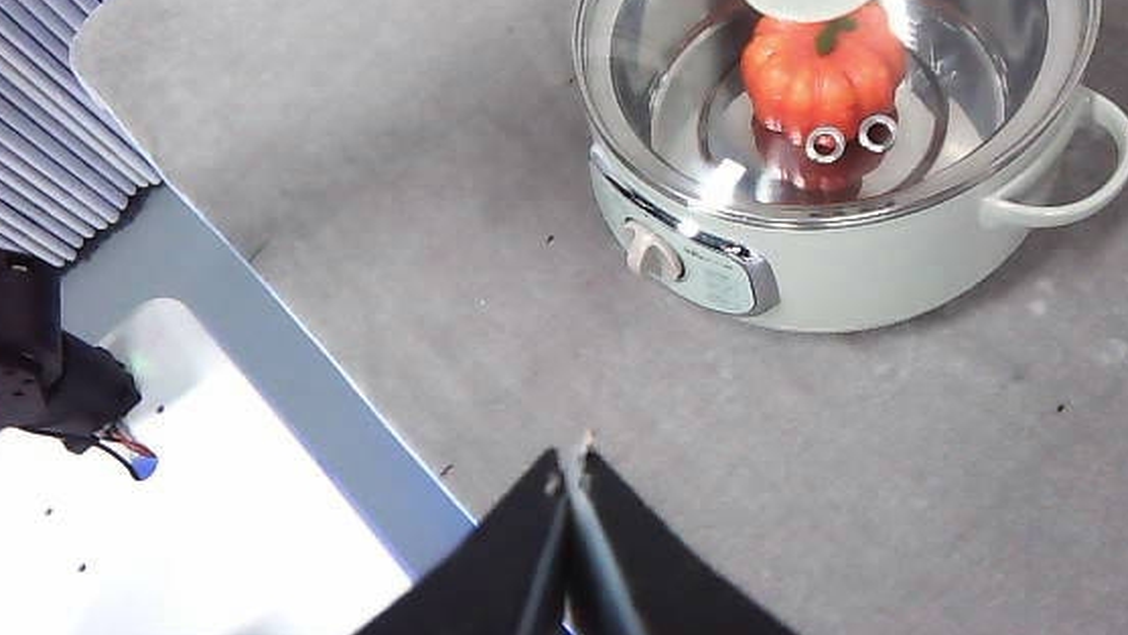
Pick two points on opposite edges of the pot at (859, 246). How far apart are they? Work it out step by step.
Real span ≈ 22.8 cm
Edges: (589, 133), (1098, 19)
Span in the image = √((1098 − 589)² + (133 − 19)²) = 522 px
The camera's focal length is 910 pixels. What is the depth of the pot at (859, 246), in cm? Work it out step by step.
Distance = focal length × real span ÷ span in the image = 910 × 22.8 ÷ 522 = 39.7 cm
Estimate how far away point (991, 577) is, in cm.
44.1
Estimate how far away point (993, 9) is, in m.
0.477
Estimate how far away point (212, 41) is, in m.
0.741
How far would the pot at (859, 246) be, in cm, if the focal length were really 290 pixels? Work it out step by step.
Distance = focal length × real span ÷ span in the image = 290 × 22.8 ÷ 522 = 12.7 cm
